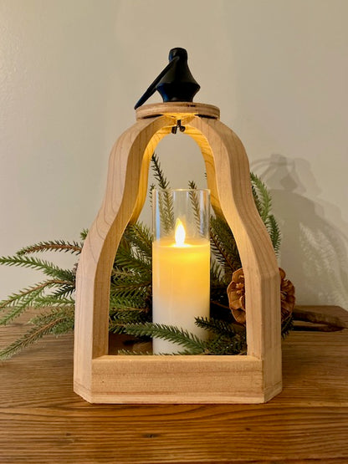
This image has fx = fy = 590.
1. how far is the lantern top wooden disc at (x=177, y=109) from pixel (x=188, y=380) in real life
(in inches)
10.8 in
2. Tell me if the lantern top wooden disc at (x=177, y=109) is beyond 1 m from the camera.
no
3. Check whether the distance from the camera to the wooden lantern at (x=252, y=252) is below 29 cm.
no
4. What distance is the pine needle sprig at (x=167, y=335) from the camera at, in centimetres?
Around 62.2 cm.
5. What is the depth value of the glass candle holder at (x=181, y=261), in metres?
Maybe 0.636 m.
